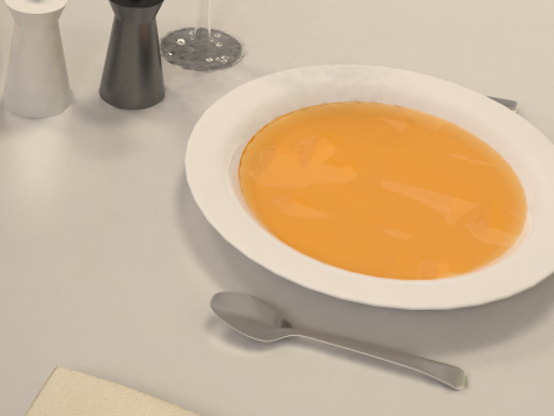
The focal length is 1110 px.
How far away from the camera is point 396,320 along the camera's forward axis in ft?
2.64

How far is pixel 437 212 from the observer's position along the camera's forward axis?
87 cm

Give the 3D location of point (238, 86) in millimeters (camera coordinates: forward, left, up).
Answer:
(966, 33, 106)

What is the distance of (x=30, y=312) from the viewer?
2.55 ft

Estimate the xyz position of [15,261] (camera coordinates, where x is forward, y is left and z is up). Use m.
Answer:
(0.81, 0.19, -0.04)

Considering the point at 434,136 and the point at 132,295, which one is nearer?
the point at 132,295

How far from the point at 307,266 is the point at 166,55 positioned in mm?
347

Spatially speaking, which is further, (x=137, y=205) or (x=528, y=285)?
(x=137, y=205)

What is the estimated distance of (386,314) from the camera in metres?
0.81

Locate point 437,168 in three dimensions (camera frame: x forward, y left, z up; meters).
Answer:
(0.92, -0.13, 0.03)

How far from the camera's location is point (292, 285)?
0.82m

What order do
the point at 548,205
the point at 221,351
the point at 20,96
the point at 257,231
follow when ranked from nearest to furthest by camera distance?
the point at 221,351, the point at 257,231, the point at 548,205, the point at 20,96

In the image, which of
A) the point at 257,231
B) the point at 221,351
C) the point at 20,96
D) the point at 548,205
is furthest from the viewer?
the point at 20,96

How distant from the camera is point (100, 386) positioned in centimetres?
70

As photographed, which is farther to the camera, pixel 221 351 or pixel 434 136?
pixel 434 136

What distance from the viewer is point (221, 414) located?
723 mm

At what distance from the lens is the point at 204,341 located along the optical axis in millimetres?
770

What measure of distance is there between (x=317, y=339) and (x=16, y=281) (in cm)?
22

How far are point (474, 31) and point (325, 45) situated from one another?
17 centimetres

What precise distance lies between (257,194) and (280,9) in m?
0.35

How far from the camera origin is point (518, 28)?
118 cm

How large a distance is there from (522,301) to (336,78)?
0.92ft

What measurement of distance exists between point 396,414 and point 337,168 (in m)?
0.24
